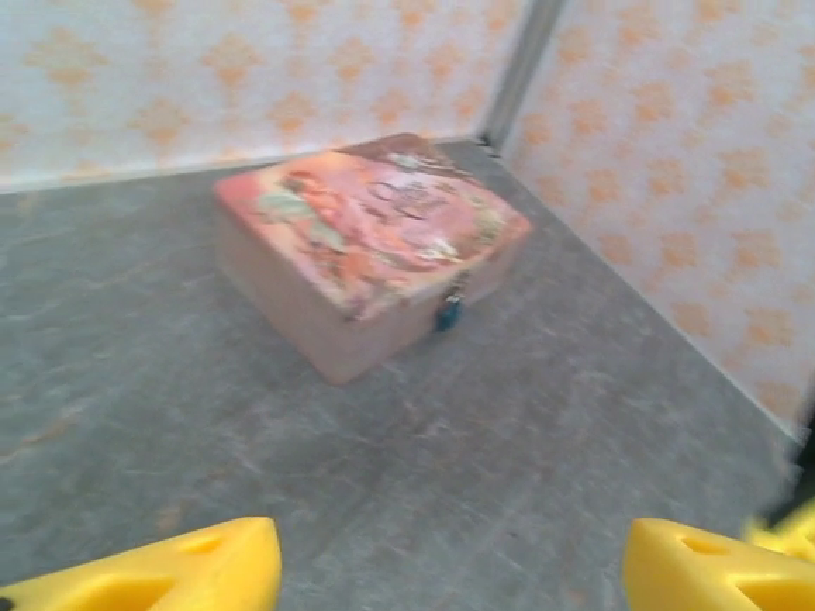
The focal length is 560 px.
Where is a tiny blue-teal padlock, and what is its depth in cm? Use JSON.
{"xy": [448, 314], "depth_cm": 50.2}
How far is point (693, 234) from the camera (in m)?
0.70
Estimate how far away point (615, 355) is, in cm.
59.2
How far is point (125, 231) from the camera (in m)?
0.49
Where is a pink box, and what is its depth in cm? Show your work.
Location: (369, 227)
Opposite edges: (296, 159), (449, 326)
Apparent size = sqrt((449 - 296)**2 + (326 - 159)**2) = 226 px
Physical size ~ 20.3 cm
Distance from the camera = focal length * physical size / apparent size = 560 * 20.3 / 226 = 50.3 cm
